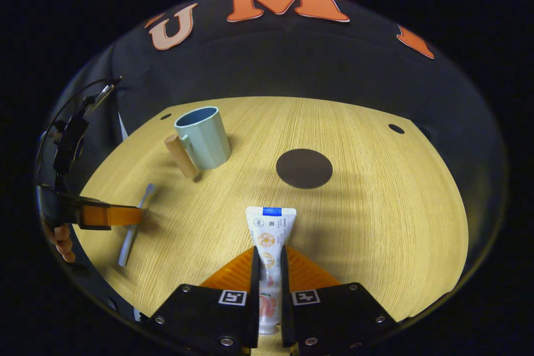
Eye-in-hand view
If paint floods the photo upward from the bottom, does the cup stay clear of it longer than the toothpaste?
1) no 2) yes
2)

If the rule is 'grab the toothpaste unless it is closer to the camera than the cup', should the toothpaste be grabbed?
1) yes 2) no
2)

